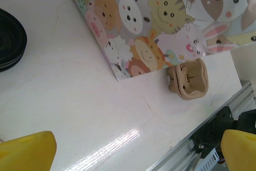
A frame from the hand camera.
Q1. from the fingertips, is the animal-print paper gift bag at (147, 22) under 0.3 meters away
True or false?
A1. True

